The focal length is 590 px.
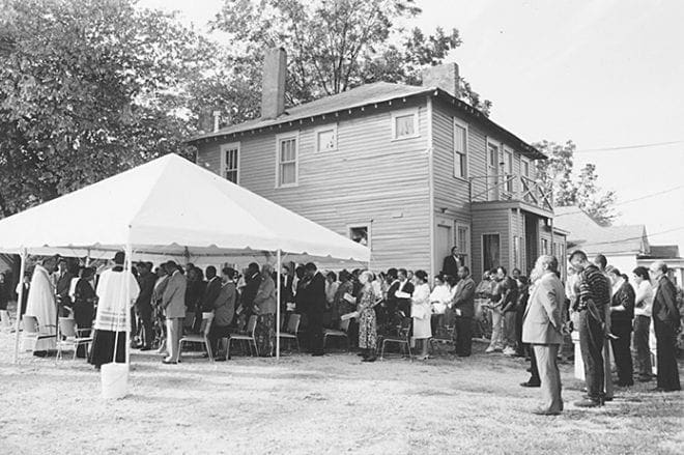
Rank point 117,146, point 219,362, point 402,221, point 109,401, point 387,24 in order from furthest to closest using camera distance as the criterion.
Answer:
1. point 387,24
2. point 117,146
3. point 402,221
4. point 219,362
5. point 109,401

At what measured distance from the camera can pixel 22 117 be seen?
19234 mm

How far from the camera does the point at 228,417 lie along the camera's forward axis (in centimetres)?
642

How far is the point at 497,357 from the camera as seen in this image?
11750 millimetres

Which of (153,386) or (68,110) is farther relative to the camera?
(68,110)

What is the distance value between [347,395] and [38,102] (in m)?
16.0

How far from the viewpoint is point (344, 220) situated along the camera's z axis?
18859 millimetres

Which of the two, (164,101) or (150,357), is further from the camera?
(164,101)

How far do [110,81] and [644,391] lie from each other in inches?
755

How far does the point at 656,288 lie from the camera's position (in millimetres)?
8250

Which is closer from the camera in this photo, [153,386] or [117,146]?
[153,386]

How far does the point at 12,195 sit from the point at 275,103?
32.9 ft

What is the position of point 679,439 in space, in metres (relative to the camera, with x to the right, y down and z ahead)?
(3.25, 2.05, 5.70)

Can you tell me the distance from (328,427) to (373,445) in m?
0.74

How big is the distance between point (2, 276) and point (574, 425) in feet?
55.5

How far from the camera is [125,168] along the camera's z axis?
21328 mm

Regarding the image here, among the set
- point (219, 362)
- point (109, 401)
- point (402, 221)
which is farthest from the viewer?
point (402, 221)

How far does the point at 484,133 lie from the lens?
20.9 m

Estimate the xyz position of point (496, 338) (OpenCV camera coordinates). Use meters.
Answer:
(3.30, 2.36, 12.59)

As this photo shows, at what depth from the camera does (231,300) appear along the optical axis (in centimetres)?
1058

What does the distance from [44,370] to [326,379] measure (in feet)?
14.8

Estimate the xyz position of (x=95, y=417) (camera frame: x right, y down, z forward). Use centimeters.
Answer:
(-266, 205, 638)

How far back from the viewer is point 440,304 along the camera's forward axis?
524 inches
